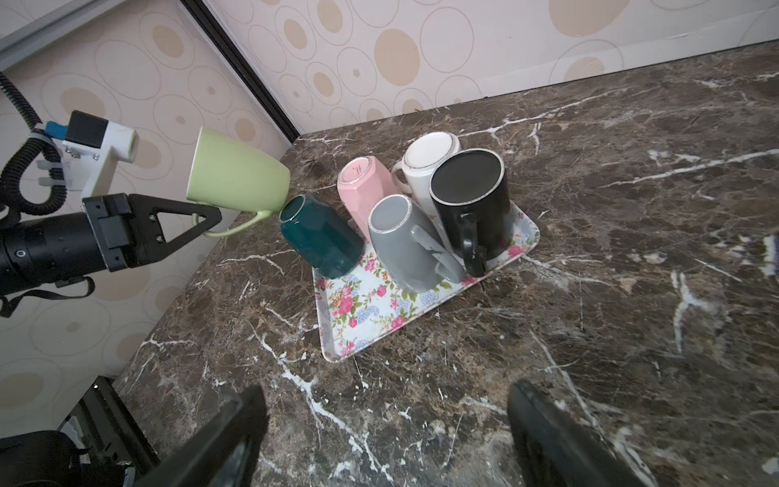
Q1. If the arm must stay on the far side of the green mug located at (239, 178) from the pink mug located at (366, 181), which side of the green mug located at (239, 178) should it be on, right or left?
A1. left

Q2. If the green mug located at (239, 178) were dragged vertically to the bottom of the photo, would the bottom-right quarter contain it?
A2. no

